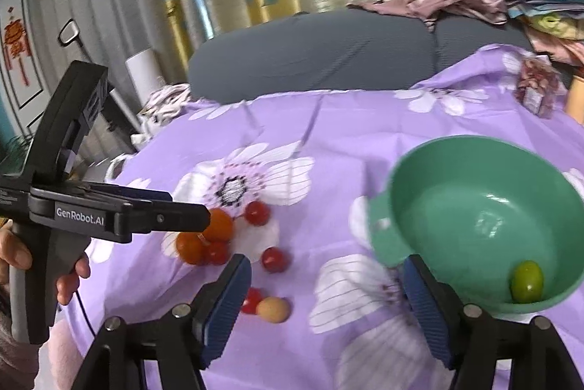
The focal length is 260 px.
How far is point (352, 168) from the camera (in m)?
0.328
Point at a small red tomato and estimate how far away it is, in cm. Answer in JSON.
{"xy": [256, 211], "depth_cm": 30.8}
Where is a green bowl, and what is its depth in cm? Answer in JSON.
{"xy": [477, 206], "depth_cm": 27.2}
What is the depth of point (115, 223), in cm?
9.3
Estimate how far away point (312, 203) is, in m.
0.311
